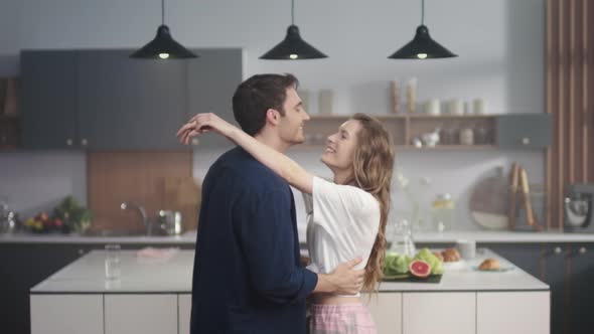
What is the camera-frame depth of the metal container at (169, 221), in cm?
616.4
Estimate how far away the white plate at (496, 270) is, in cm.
415.2
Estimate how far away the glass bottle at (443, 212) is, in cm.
644.5
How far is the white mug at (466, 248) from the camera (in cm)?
450.4
